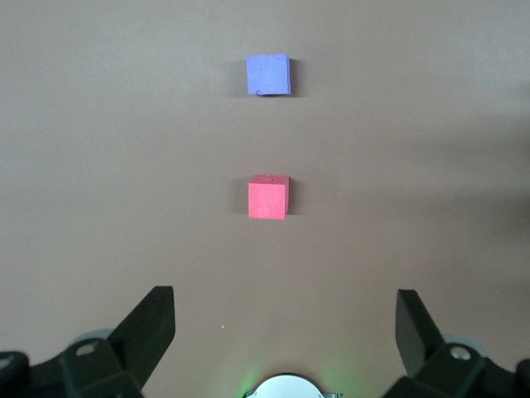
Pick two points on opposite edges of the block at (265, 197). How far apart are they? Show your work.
Real span ≈ 6.5 cm
Edges: (248, 197), (288, 197)
Span in pixels = 288 - 248 = 40 px
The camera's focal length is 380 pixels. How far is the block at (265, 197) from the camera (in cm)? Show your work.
Distance from the camera = focal length × real span / span in pixels = 380 × 6.5 / 40 = 61.8 cm
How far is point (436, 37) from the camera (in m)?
0.61
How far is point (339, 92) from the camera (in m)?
0.63
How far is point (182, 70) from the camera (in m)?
0.64
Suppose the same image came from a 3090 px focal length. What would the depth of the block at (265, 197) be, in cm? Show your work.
Distance from the camera = focal length × real span / span in pixels = 3090 × 6.5 / 40 = 502.1 cm
